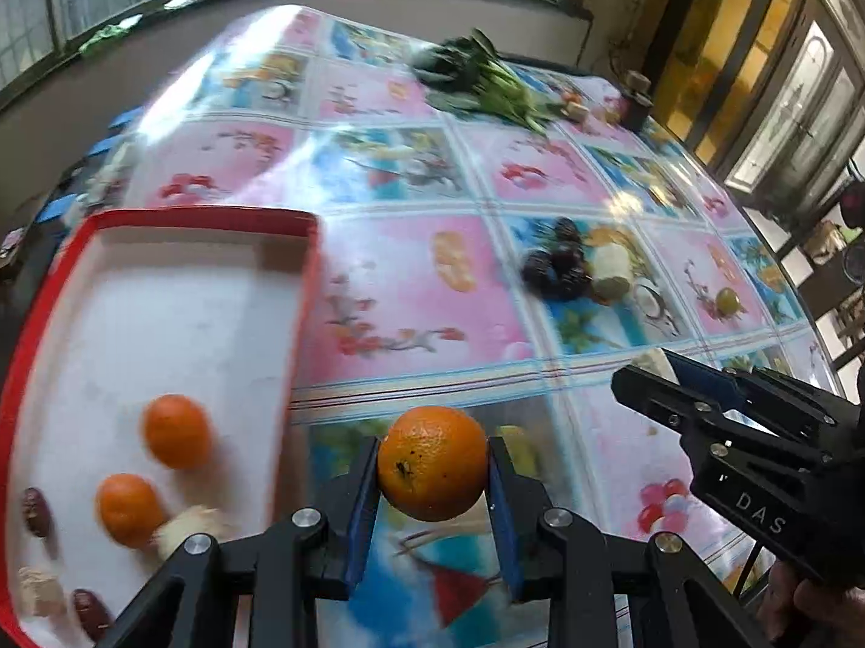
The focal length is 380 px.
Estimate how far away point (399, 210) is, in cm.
26.2
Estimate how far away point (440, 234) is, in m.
0.25
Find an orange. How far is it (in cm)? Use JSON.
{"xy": [431, 464], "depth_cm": 10.0}
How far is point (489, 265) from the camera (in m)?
0.25
